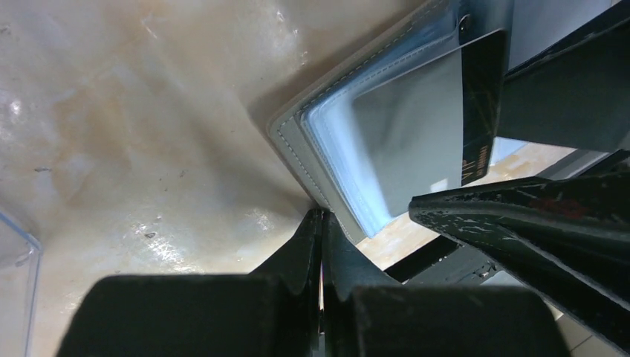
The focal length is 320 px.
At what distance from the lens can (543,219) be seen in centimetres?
8.5

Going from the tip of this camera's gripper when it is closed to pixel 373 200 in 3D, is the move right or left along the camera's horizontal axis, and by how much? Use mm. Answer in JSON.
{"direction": "right", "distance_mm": 24}

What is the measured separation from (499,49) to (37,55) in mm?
133

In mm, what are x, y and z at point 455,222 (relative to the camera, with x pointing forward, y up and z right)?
(112, -15, 47)

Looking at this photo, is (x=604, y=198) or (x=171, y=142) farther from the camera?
(x=171, y=142)

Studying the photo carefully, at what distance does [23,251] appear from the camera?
9.6cm

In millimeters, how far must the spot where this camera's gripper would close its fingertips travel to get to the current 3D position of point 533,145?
162

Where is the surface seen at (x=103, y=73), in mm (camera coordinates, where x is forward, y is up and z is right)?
(78, 26, -53)

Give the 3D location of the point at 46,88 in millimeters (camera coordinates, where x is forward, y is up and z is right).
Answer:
(75, 21, -64)

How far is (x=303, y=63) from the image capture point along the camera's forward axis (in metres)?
0.101

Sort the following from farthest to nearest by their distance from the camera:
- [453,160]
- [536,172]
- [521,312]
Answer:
[536,172], [453,160], [521,312]

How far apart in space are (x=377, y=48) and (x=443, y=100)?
1.29 inches

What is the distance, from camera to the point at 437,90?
0.116m

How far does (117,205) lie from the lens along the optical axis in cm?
10.2

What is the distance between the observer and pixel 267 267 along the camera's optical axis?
83mm

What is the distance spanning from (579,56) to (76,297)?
0.189m

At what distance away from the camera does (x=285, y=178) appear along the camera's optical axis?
0.128m

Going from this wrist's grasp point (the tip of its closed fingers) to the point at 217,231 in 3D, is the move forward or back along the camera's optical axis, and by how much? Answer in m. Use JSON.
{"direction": "back", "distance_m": 0.021}

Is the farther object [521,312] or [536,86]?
[536,86]

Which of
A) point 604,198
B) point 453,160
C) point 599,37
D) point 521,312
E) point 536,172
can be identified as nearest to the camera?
point 521,312

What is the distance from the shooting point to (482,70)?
0.114m

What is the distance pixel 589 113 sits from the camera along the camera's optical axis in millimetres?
111

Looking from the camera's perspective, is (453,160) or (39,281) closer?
(39,281)

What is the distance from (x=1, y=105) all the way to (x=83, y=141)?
0.017 m

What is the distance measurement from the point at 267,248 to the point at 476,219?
0.091m

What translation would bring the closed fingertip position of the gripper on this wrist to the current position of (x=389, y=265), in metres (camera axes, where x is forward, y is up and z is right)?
(0.077, -0.042, 0.049)

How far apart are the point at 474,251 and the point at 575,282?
0.195 meters
